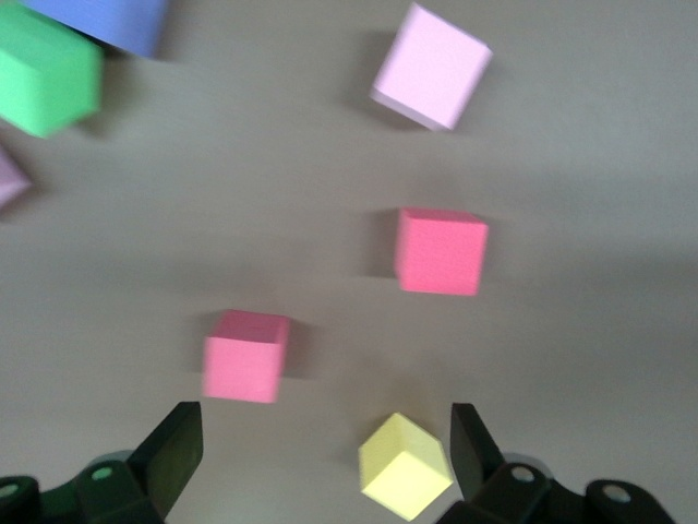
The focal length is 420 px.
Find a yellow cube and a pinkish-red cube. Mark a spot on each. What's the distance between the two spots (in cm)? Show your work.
Yellow cube: pixel (406, 465), depth ≈ 39.6 cm
Pinkish-red cube: pixel (245, 355), depth ≈ 36.2 cm
Difference in the image plane ≈ 18.0 cm
Depth difference = 39.6 - 36.2 = 3.4 cm
Total distance = √(difference in the image plane² + depth difference²) = √(18.0² + 3.4²) = 18.3 cm
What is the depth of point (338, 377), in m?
0.44
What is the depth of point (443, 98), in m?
0.30
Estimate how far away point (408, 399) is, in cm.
44.4
